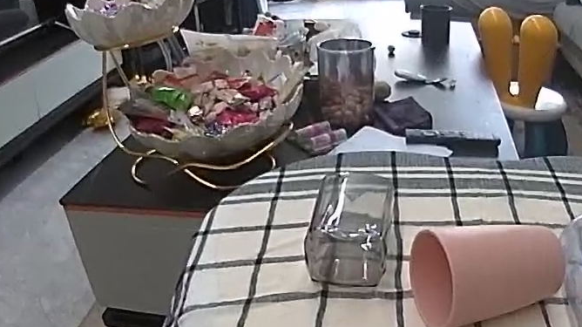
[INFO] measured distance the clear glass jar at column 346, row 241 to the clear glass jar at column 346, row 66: 54.0 cm.
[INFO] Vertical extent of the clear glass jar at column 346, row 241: 5.7 cm.
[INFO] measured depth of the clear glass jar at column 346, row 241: 40.7 cm.
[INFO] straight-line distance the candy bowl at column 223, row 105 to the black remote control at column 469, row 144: 39.4 cm.
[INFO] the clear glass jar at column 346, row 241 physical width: 6.2 cm.
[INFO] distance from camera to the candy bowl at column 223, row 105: 78.4 cm.
